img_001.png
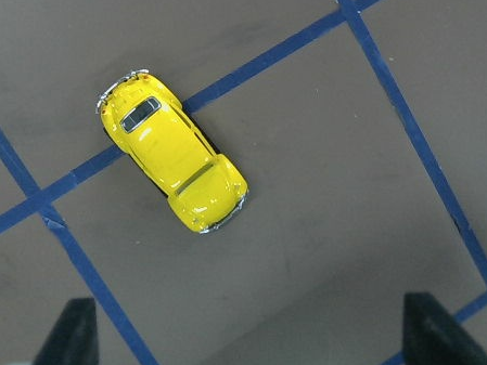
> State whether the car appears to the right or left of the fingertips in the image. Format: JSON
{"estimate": "left"}
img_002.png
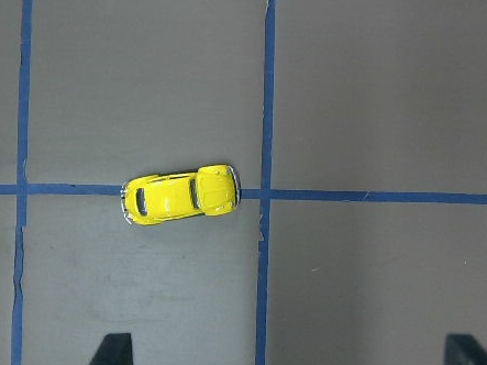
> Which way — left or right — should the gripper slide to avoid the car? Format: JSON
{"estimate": "right"}
